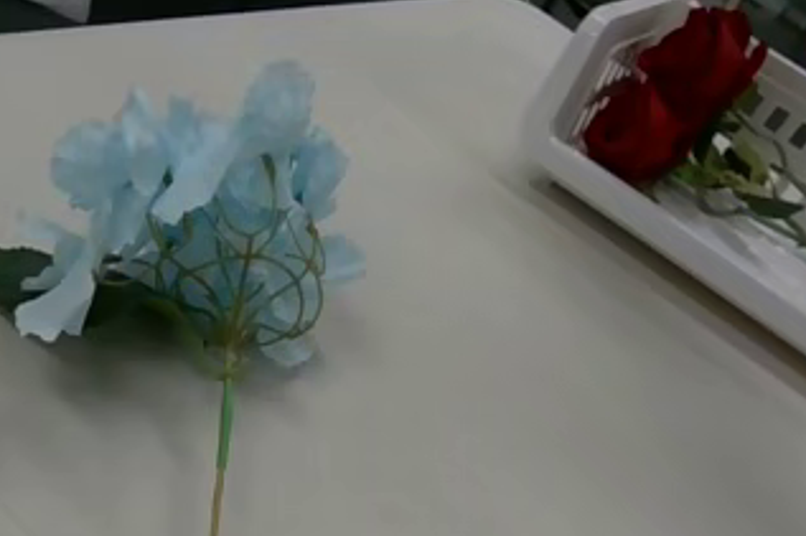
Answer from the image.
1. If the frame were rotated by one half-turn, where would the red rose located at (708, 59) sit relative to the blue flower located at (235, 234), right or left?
left
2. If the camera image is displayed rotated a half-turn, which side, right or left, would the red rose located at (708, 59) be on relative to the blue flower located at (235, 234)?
left
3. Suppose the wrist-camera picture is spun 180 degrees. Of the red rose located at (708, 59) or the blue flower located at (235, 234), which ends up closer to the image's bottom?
the red rose
